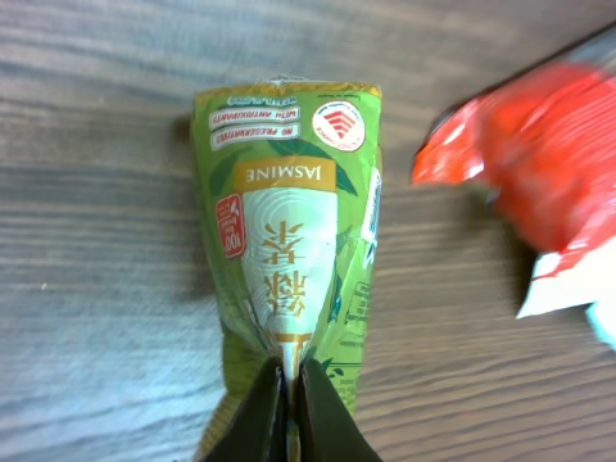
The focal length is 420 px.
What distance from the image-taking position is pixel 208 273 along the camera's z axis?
0.170 m

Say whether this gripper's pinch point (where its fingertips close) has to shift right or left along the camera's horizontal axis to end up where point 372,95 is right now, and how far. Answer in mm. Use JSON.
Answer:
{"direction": "right", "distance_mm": 21}

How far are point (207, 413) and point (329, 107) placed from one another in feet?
0.490

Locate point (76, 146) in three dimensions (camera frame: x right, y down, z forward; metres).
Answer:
(-0.082, -0.030, 0.144)

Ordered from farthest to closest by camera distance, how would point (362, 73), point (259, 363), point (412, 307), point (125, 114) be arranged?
1. point (412, 307)
2. point (362, 73)
3. point (125, 114)
4. point (259, 363)

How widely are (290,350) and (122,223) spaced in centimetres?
10.1

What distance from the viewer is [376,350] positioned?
0.676 ft

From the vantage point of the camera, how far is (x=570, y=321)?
0.243 m

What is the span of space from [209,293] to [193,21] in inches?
4.10

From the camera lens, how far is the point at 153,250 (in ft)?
0.528

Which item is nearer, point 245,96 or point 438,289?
point 245,96

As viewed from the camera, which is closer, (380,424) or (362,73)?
(362,73)

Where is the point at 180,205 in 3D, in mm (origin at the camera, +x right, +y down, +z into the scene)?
(-50, -10, 160)

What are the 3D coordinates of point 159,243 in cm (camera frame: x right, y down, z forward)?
(-5.8, 0.5, 16.1)

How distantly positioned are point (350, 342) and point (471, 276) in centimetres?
13.2

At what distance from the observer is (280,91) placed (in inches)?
4.10

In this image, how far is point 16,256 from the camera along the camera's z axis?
0.479 feet

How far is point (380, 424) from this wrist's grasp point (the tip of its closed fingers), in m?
0.147

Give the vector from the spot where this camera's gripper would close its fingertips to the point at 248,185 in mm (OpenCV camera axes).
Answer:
(-10, -45, 1)

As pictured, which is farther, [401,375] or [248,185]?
[401,375]

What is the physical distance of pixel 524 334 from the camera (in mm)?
234

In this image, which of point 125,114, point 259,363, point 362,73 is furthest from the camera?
point 362,73

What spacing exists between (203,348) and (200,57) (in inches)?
4.62

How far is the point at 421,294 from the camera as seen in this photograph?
0.676 ft

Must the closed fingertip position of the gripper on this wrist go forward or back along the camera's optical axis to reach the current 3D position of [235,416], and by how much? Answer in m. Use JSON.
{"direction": "back", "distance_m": 0.028}

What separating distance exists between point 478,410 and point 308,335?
0.644 ft

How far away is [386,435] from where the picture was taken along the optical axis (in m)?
0.222
